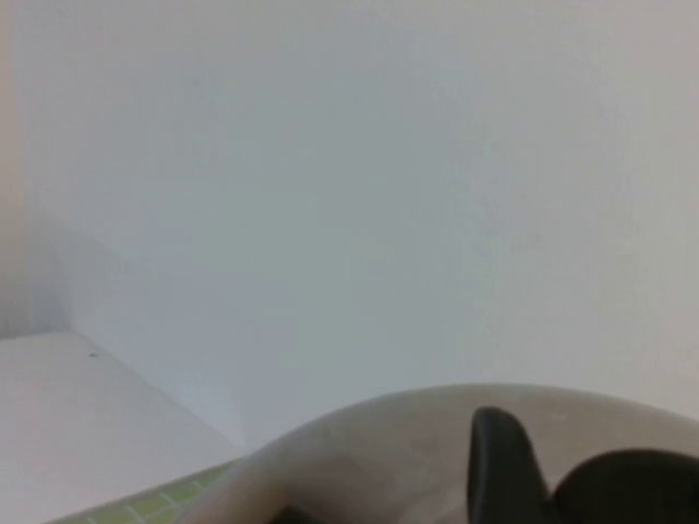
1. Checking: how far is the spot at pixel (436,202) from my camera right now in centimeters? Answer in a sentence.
The spot at pixel (436,202) appears at a camera distance of 54.4 cm.
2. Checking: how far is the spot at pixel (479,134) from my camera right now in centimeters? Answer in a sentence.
The spot at pixel (479,134) appears at a camera distance of 50.3 cm.
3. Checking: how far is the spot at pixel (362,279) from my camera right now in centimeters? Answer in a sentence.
The spot at pixel (362,279) appears at a camera distance of 62.8 cm.
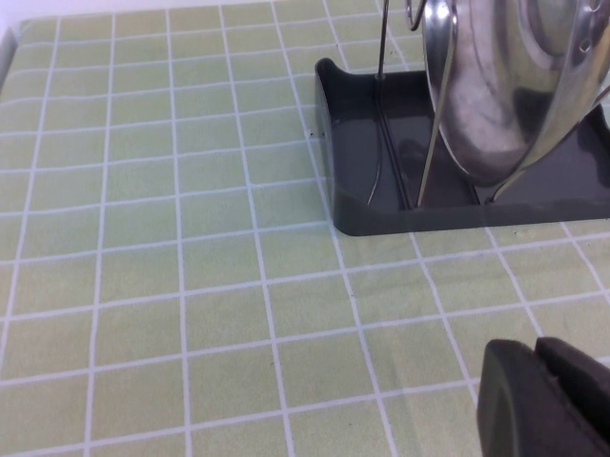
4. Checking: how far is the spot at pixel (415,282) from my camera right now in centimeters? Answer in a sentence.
The spot at pixel (415,282) appears at a camera distance of 36.0 cm.
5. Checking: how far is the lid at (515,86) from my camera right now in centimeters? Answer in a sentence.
The lid at (515,86) appears at a camera distance of 31.2 cm.
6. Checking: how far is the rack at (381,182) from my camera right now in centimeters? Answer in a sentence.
The rack at (381,182) appears at a camera distance of 42.4 cm.
